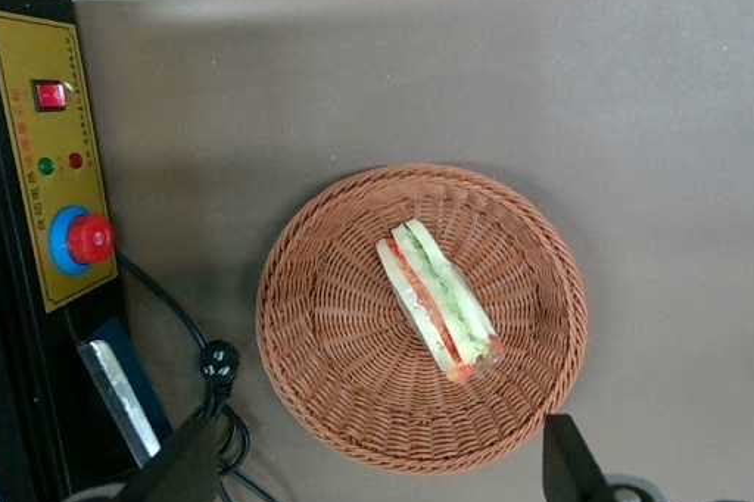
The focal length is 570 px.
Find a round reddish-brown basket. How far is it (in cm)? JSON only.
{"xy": [342, 339], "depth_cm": 54.9}
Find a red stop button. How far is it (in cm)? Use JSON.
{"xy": [87, 236], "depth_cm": 46.2}
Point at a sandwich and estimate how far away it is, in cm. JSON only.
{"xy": [438, 299], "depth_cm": 45.6}
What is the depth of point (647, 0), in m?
0.505
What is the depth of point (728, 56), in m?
0.513
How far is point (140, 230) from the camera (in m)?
0.542
